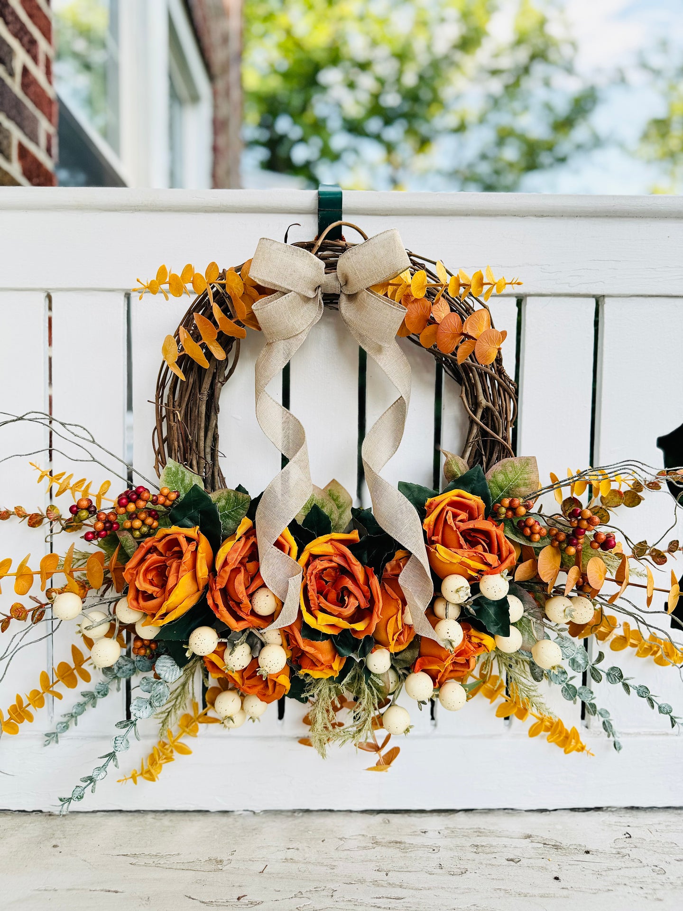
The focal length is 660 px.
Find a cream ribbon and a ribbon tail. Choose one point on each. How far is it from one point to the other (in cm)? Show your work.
Cream ribbon: at (290, 433), depth ≈ 69.9 cm
Ribbon tail: at (388, 444), depth ≈ 70.4 cm
Offset in the image plane ≈ 10.5 cm
Depth offset = 70.4 − 69.9 = 0.5 cm
Total distance = √(offset in the image plane² + depth offset²) = √(10.5² + 0.5²) = 10.5 cm
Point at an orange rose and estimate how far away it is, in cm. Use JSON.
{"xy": [241, 578], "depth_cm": 66.3}
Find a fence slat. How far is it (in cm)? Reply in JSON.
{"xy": [99, 419], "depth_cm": 77.5}
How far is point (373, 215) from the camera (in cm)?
76.4
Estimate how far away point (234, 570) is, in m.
0.675
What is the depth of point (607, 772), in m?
0.807
